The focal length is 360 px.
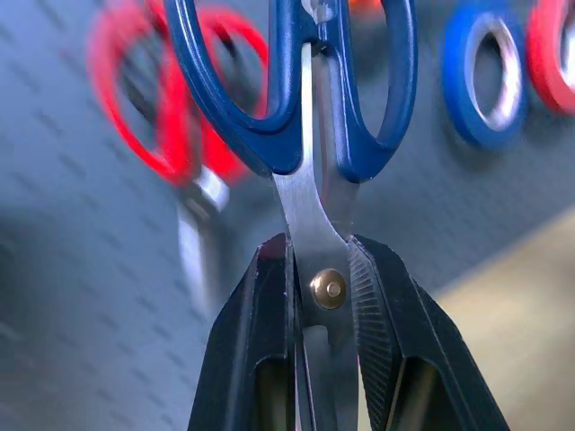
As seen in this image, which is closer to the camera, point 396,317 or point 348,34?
point 396,317

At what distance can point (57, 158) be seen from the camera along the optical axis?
0.208 m

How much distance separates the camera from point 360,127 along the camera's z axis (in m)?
0.101

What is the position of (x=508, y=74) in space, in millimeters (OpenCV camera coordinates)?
(203, -131, 322)

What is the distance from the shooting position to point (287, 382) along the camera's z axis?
61 millimetres

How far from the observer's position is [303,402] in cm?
9.2

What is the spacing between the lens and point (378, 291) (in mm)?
73

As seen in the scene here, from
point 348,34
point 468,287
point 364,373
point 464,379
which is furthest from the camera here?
point 468,287

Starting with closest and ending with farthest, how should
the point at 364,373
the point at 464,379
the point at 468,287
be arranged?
1. the point at 464,379
2. the point at 364,373
3. the point at 468,287

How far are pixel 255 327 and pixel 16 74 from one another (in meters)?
0.215

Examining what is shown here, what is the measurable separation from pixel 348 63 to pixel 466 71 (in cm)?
24.4

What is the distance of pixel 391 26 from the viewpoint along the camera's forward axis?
0.400ft

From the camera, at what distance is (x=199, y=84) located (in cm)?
8.0

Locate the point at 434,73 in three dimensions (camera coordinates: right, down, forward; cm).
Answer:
(12.8, -12.5, 30.6)

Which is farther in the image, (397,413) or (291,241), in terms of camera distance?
(291,241)

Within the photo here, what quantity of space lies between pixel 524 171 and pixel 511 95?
10.7 centimetres

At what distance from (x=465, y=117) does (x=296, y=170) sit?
0.879 feet

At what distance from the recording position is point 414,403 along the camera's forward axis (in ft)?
0.205

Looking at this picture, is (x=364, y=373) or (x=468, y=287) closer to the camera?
(x=364, y=373)

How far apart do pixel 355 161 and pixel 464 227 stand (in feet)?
1.076

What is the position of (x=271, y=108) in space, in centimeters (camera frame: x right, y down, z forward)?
(-0.4, -2.9, 9.4)

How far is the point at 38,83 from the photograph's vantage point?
0.196m

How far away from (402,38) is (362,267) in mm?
84
